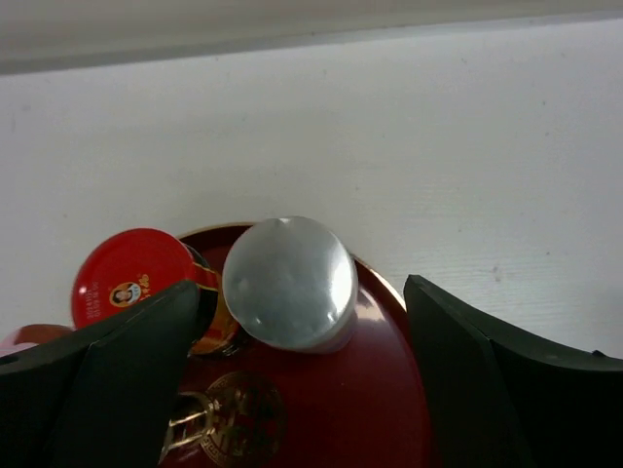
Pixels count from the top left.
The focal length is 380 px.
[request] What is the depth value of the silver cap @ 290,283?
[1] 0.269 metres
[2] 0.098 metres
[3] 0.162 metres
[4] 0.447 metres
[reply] [3]
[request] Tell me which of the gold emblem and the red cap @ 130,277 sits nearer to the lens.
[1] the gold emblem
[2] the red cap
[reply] [2]
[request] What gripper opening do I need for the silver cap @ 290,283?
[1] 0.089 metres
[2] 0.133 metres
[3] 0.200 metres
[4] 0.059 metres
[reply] [4]
